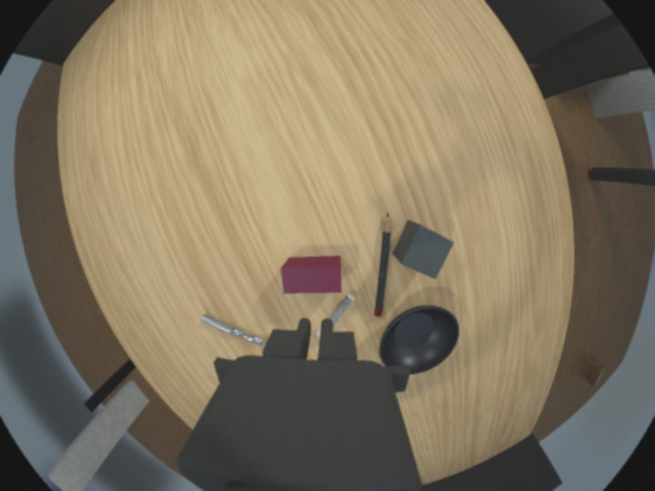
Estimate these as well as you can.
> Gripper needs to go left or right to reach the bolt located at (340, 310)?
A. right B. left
A. right
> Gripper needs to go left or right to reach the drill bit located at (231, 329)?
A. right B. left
B. left
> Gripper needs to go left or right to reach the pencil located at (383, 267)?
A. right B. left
A. right
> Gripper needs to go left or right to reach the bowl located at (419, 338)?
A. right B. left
A. right
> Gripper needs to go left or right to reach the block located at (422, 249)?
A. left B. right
B. right
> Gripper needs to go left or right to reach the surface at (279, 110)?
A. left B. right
A. left
